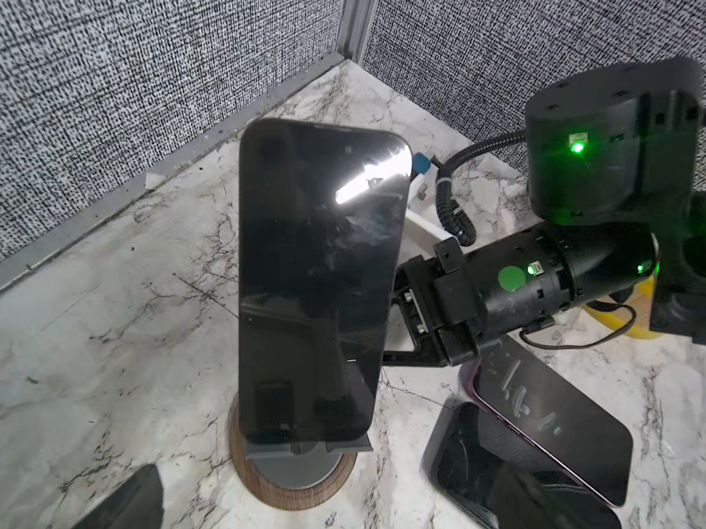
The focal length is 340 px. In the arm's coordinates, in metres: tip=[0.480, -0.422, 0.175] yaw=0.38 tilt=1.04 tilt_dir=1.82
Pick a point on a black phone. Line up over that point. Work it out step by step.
Black phone: at (321, 270)
Spot straight below the gripper: (276, 497)
Offset right in the image ≈ 0.001 m
Offset up in the image ≈ 0.073 m
Image right, in the arm's axes = (cos(yaw), sin(yaw)) = (cos(0.38), sin(0.38)) = (0.929, 0.371)
Image up, in the arm's axes = (-sin(yaw), cos(yaw)) = (-0.371, 0.929)
Move = offset right · image right + offset up · image up = 0.001 · (0.929, 0.371) + 0.073 · (-0.371, 0.929) = (-0.026, 0.068) m
New position = tip + move = (0.480, -0.422) + (-0.026, 0.068) = (0.454, -0.354) m
Length of the move = √((-0.026)² + 0.068²) = 0.073 m
Lined up before the move (within 0.02 m)? 0.073 ≥ 0.02, so no
